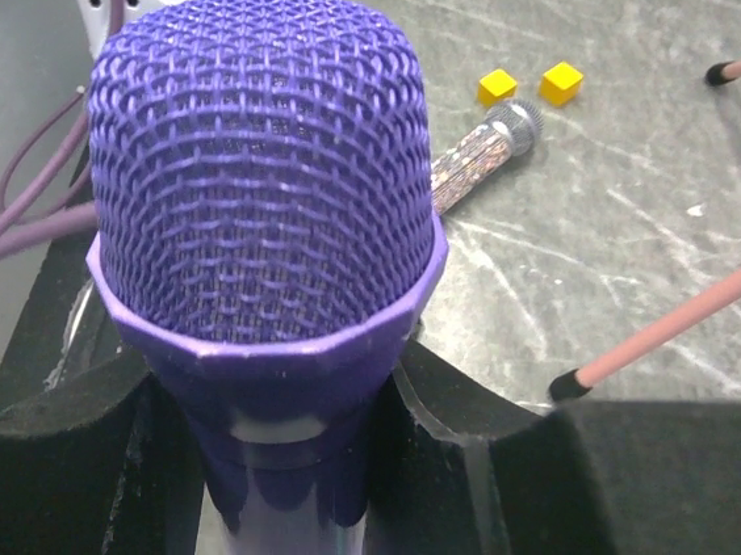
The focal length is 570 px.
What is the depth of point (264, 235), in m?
0.06
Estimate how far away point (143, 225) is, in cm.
6.6
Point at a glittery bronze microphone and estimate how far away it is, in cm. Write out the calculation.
Location: (502, 138)
Edge pixels: (464, 137), (495, 169)
Span in the image = sqrt((495 - 464)^2 + (169 - 137)^2) = 45 px
Real span: about 3.8 cm
Distance = focal length * real span / span in the image = 570 * 3.8 / 45 = 48.1 cm
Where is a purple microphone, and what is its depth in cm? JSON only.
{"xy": [266, 259], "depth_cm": 6.4}
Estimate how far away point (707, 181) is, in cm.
48.4
